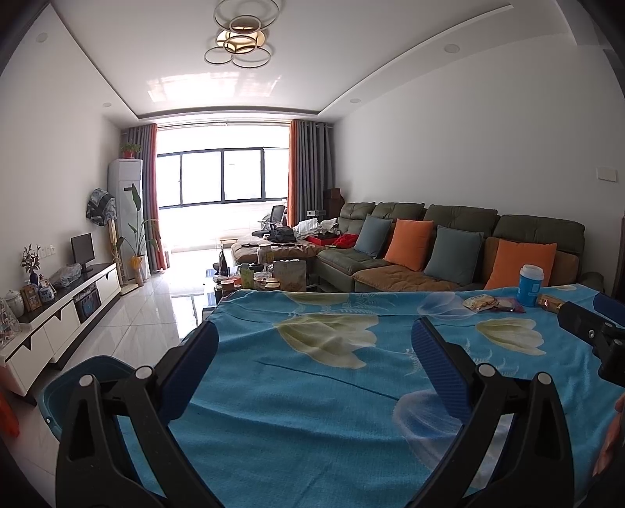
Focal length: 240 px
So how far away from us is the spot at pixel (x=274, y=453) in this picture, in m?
About 0.134 m from the camera.

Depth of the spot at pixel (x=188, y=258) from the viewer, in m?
The depth is 4.038 m.

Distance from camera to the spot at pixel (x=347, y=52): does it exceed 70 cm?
yes

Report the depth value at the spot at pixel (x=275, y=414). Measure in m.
The depth is 0.177 m.

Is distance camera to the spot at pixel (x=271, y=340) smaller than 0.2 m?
no

